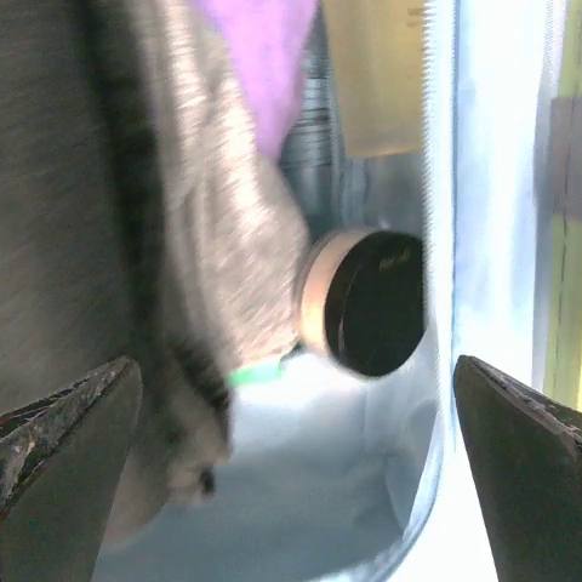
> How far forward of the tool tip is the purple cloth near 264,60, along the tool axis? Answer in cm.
Approximately 10.2 centimetres.
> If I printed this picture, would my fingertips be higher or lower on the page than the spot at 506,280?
In the picture, the fingertips appear lower than the spot at 506,280.
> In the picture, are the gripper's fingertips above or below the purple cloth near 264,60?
The gripper's fingertips appear below the purple cloth near 264,60 in the picture.
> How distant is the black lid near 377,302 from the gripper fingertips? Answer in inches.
Roughly 2.8 inches.
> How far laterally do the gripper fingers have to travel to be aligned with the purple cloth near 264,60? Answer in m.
For the purple cloth near 264,60: 0.012 metres to the left.
